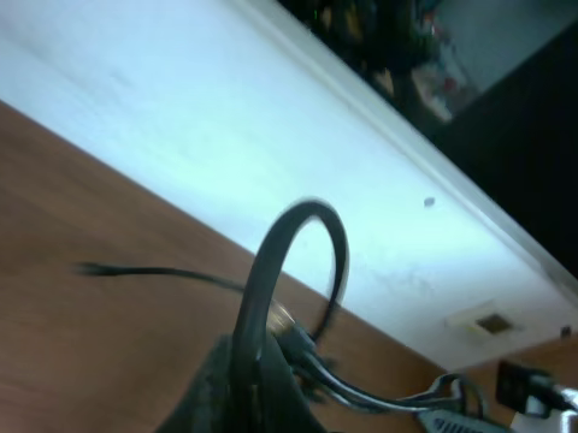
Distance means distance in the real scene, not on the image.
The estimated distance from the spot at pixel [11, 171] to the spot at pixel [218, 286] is 38.6 centimeters.
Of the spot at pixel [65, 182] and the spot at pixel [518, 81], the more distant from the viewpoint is the spot at pixel [518, 81].
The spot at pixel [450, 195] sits 70.3 centimeters from the camera.
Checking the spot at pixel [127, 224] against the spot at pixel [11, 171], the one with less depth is the spot at pixel [11, 171].
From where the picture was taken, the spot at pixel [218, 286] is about 71.4 centimeters away.
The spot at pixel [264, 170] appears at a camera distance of 67.8 centimeters.
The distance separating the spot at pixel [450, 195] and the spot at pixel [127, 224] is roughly 56.0 centimeters.
